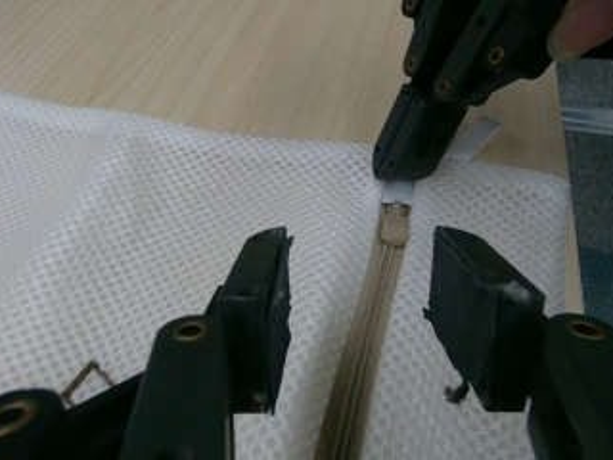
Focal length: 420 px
What is the distance between the camera and the point at (533, 81) (cm)? Answer: About 22.3 cm.
Can you tell me whether the point at (571, 357) or the point at (372, 332) is closer to the camera? Answer: The point at (571, 357) is closer.
The point at (217, 138) is how far from the slider located at (393, 229) (cm)? Answer: Estimated: 9.7 cm.
